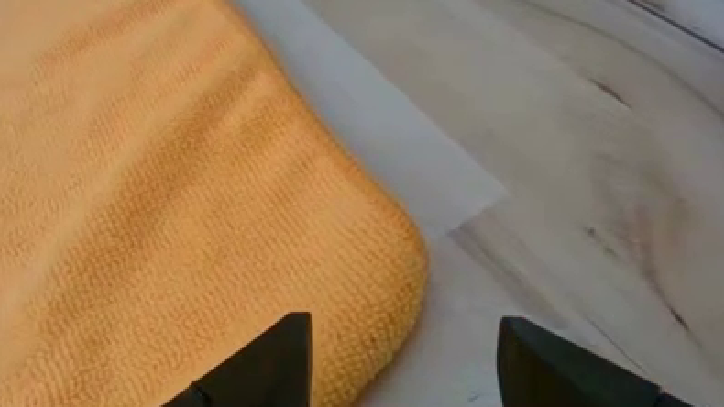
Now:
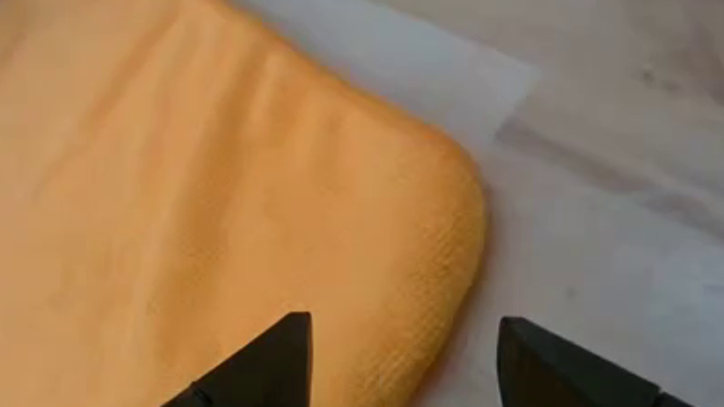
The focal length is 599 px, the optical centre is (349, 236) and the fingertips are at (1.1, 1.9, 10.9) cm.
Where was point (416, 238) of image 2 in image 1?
[355, 301]
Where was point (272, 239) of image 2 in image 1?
[207, 248]
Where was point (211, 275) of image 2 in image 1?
[129, 262]
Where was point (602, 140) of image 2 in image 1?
[540, 272]
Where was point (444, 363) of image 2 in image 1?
out of view
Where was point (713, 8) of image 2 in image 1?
[659, 199]
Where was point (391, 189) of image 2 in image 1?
[342, 246]
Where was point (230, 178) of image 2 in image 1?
[182, 173]
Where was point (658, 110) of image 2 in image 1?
[591, 264]
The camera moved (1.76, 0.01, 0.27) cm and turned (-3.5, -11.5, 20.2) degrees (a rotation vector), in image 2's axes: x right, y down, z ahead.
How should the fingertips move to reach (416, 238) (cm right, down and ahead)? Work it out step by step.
Same point in image 1: (355, 301)
Lens distortion: small
With the camera's turn undone = (355, 301) rotated by (3.5, 11.5, -20.2) degrees = (491, 238)
Parallax in x = 491 − 416 = 75 px
Pixels from centre = 491 − 349 = 142 px
Depth = (focal length × move right − pixels from centre × move ahead) / parallax = (599 × 1.76 − 142 × 0.27) / 75 = (1054.24 − 38.34) / 75 = 1015.9 / 75 = 13.5 cm
Right of the camera = (x − centre x) × depth / focal length = (416 − 349) × 13.5 / 599 = 1.5 cm
Down from the camera = (y − centre y) × depth / focal length = (238 − 236) × 13.5 / 599 = 0.0 cm
Offset = (right, down, depth) − fingertips = (1.5, 0.0, 13.5) − (1.1, 1.9, 10.9) = (0.4, -1.9, 2.6) cm
Is that point where the fingertips would close? no
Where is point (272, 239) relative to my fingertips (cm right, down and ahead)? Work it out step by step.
Same point in image 1: (207, 248)
Lens distortion: small
With the camera's turn undone = (207, 248) rotated by (3.5, 11.5, -20.2) degrees = (334, 239)
Parallax in x = 334 − 272 = 62 px
Pixels from centre = 334 − 349 = -15 px
Depth = (focal length × move right − pixels from centre × move ahead) / parallax = (599 × 1.76 − (-15) × 0.27) / 62 = (1054.24 − (-4.05)) / 62 = 1058.29 / 62 = 17.1 cm
Right of the camera = (x − centre x) × depth / focal length = (272 − 349) × 17.1 / 599 = -2.2 cm
Down from the camera = (y − centre y) × depth / focal length = (239 − 236) × 17.1 / 599 = 0.1 cm
Offset = (right, down, depth) − fingertips = (-2.2, 0.1, 17.1) − (1.1, 1.9, 10.9) = (-3.3, -1.8, 6.2) cm
Is that point where the fingertips would close? no
